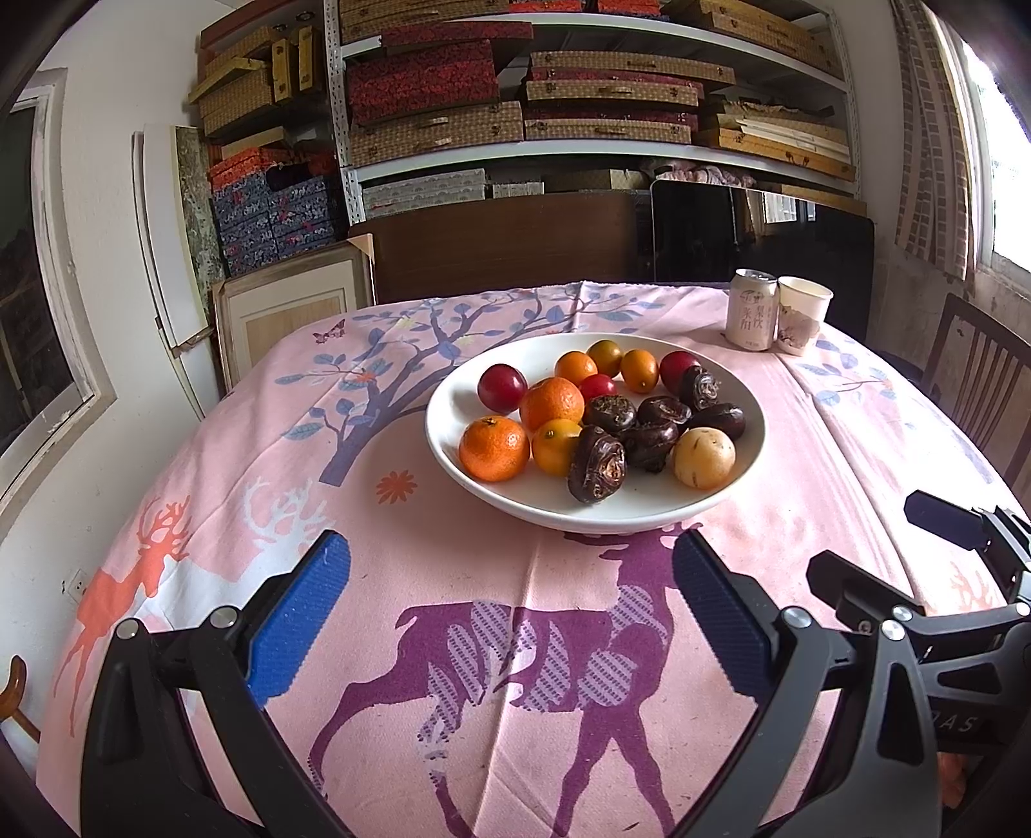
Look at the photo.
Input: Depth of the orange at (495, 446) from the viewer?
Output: 24.0cm
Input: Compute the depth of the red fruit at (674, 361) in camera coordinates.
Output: 31.5cm
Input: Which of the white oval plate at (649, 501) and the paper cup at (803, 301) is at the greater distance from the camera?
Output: the paper cup
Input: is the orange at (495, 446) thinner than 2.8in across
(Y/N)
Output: Y
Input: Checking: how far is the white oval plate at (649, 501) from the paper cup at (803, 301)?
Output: 33.0cm
